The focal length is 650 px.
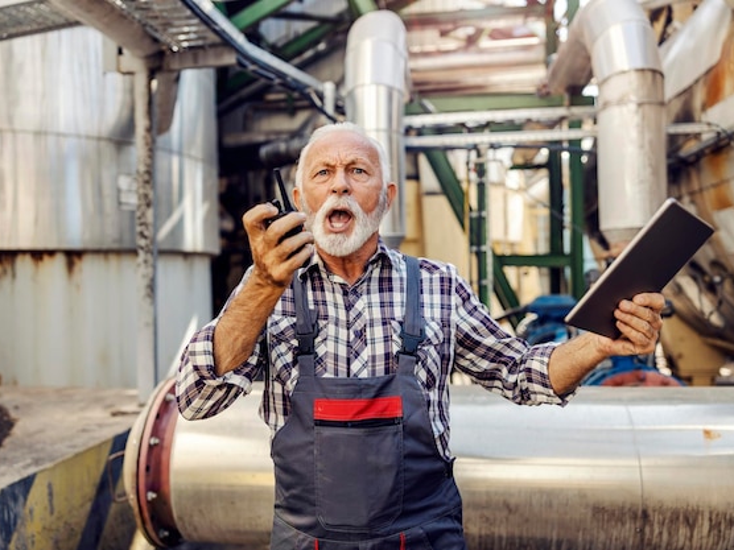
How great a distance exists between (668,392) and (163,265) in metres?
4.41

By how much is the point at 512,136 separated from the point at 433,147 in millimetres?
633

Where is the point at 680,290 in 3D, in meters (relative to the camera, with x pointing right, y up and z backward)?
(2.57, -0.13, -5.38)

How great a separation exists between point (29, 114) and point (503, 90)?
591 centimetres

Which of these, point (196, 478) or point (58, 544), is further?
point (58, 544)

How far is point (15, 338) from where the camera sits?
517 centimetres

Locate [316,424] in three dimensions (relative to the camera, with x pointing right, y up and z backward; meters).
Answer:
(-0.11, -0.33, -1.45)

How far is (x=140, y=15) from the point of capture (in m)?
3.80

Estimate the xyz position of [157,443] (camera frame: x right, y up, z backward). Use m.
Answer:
(-0.87, -0.70, -2.65)

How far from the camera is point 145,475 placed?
102 inches

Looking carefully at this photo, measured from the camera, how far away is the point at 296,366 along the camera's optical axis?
1.54 meters

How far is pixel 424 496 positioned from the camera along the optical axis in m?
1.51

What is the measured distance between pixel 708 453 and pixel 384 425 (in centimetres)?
159

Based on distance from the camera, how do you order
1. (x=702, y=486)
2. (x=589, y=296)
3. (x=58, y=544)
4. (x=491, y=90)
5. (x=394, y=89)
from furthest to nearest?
(x=491, y=90), (x=394, y=89), (x=58, y=544), (x=702, y=486), (x=589, y=296)

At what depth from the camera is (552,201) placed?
703 centimetres

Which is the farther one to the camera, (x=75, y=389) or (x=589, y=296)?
(x=75, y=389)

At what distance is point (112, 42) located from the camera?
4455mm

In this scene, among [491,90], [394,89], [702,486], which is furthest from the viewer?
[491,90]

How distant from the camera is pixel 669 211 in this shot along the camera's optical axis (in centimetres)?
136

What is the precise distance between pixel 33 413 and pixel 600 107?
4216 mm

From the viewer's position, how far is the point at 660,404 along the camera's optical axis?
2601 mm

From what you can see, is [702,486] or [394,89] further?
[394,89]

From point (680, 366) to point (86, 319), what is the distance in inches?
210
